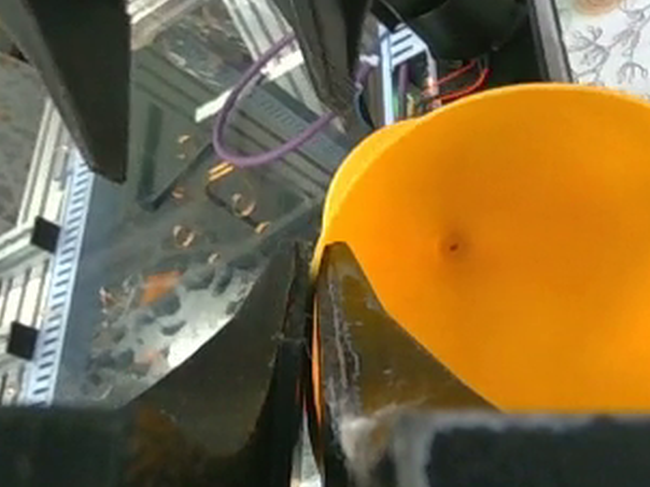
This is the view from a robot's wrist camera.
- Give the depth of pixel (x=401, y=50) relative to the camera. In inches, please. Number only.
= 23.2
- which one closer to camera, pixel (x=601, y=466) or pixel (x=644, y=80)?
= pixel (x=601, y=466)
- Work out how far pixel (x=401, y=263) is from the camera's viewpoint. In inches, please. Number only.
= 6.8
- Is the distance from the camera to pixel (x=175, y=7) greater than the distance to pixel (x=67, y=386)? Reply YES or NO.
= YES
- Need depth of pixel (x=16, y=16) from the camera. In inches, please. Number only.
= 9.3
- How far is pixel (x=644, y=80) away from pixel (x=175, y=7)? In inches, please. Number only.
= 21.4
